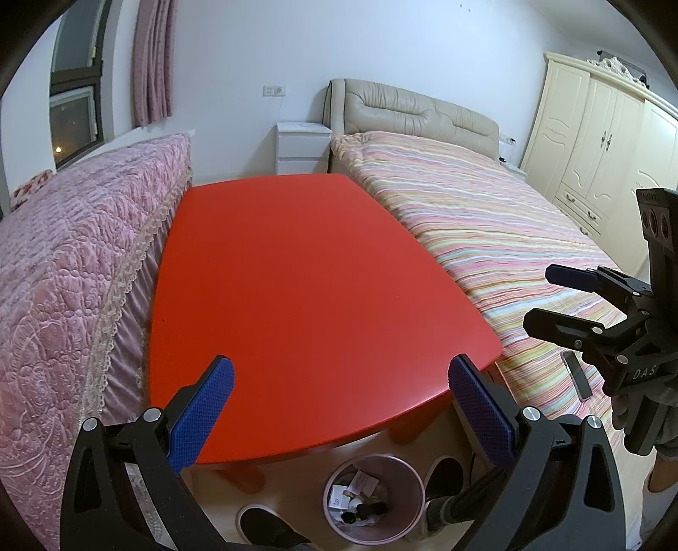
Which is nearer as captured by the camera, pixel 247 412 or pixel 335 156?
pixel 247 412

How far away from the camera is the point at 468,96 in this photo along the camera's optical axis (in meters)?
1.730

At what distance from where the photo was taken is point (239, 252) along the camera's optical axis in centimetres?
45.7

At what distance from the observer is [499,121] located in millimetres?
1941

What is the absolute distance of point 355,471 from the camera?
554 mm

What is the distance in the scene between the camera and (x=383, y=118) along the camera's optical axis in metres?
1.563

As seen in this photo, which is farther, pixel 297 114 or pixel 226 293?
pixel 297 114

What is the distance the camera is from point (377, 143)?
1.396 meters

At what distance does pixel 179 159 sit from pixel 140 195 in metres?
0.252

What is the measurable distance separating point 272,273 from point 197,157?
6.123 ft

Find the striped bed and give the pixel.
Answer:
(487, 229)

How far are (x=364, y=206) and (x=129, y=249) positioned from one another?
21.73 inches

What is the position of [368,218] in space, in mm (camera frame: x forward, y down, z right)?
(612, -165, 65)

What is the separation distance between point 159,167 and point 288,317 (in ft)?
1.420

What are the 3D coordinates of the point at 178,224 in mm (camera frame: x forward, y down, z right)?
(506, -146, -379)

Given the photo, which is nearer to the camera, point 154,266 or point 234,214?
point 154,266

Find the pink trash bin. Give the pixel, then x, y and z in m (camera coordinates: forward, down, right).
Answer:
(373, 498), at (0.508, 0.545, 0.083)

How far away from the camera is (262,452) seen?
226 mm

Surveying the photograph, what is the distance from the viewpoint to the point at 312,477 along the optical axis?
0.563 metres
